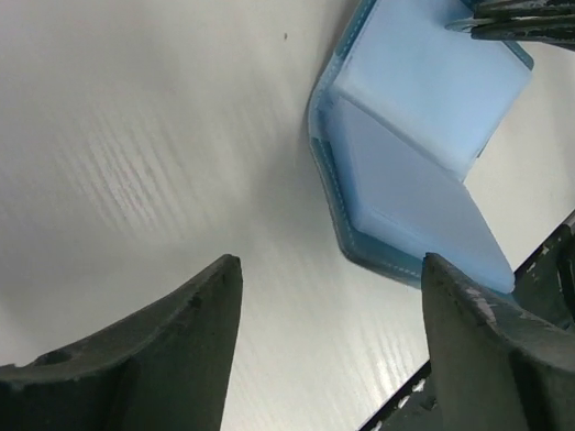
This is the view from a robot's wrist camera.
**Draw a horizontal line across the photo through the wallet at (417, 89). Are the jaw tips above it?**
no

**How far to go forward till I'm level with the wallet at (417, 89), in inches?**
roughly 3.6 inches

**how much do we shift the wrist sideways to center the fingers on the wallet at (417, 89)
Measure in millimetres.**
right by 38 millimetres

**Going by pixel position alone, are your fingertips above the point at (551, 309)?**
yes

